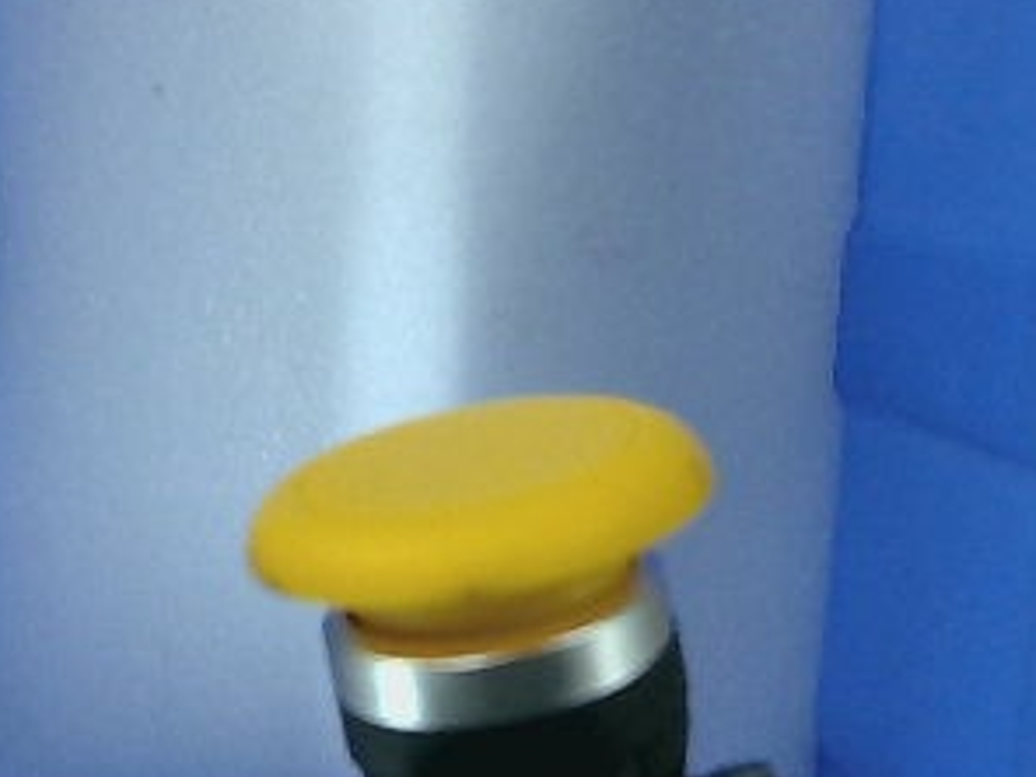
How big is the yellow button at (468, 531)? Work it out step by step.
Real size ≈ 4.2 cm
Endpoints: (268, 582), (713, 470)
Apparent size = sqrt((713 - 268)^2 + (582 - 470)^2) = 459 px
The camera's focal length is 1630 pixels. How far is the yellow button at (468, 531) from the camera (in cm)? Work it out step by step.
Distance from the camera = focal length * real size / apparent size = 1630 * 4.2 / 459 = 14.9 cm
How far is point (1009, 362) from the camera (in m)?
0.261
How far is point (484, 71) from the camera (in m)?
0.319
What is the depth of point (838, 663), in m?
0.326
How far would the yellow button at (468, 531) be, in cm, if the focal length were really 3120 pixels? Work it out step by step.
Distance from the camera = focal length * real size / apparent size = 3120 * 4.2 / 459 = 28.5 cm
